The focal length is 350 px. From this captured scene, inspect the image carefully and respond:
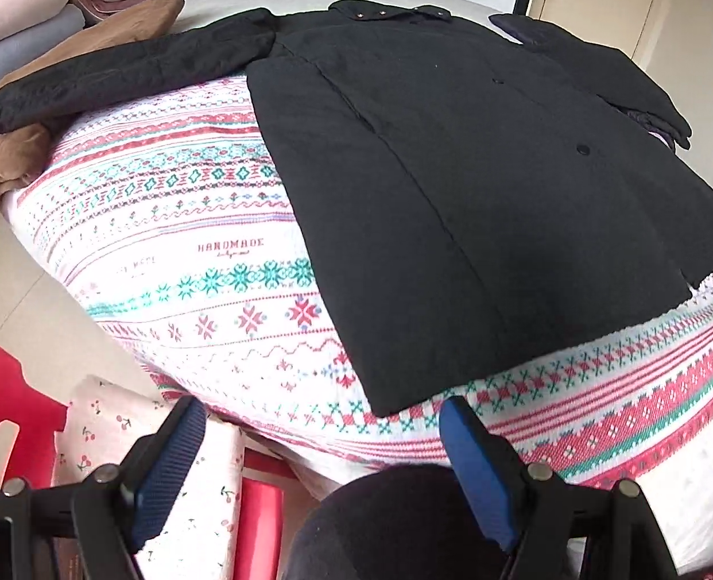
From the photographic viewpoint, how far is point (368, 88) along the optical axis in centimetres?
25.1

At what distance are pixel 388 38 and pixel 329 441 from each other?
0.430 meters

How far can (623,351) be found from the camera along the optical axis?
0.168m

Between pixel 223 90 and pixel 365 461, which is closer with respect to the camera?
pixel 365 461

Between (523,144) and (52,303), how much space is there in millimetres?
859

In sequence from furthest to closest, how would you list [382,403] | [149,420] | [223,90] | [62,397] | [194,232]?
[62,397] > [223,90] > [149,420] > [194,232] > [382,403]

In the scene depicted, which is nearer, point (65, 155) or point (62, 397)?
point (65, 155)

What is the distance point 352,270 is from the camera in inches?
7.20

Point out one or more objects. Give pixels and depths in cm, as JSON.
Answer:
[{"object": "cherry-print cloth", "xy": [197, 499], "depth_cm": 22.8}, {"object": "patterned blanket", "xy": [197, 246], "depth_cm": 20.1}]

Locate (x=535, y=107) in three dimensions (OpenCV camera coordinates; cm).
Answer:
(19.2, -19.3, 30.1)

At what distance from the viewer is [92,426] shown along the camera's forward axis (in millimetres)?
240

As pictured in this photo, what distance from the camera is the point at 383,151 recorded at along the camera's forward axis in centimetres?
21.3

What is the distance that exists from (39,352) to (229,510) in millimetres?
603

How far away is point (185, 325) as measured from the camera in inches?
7.51

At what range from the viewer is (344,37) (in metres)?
0.331

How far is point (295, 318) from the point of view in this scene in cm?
18.3

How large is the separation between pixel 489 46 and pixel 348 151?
38.7 centimetres

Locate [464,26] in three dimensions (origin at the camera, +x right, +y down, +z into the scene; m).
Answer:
(0.214, -0.489, 0.498)
